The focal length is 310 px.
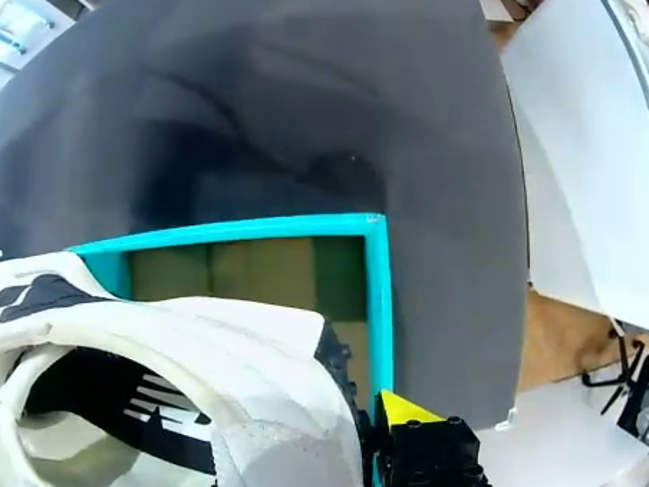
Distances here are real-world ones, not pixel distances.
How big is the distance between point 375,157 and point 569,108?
83.3 centimetres

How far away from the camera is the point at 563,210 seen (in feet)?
2.56

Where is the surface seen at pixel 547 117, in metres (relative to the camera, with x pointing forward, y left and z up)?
(0.790, -0.764, 0.477)

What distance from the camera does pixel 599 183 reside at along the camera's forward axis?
595 mm

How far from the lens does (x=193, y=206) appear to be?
0.40 meters

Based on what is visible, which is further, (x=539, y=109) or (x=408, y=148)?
(x=539, y=109)

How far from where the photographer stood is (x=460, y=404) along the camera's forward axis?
0.38 metres

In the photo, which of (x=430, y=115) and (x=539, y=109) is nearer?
(x=430, y=115)

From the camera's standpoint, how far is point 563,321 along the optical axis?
1074 mm

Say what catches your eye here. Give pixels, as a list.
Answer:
- shoe (155, 400)

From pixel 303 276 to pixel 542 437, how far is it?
4.413ft

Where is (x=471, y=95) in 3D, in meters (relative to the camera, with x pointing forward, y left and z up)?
(0.378, -0.212, 0.228)

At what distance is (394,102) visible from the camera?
384 mm

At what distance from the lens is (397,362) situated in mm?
385

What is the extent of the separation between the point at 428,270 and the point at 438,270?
14 mm

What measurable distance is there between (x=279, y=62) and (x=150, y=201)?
0.28m

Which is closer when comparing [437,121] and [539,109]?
[437,121]

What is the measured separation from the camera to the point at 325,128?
39.0cm
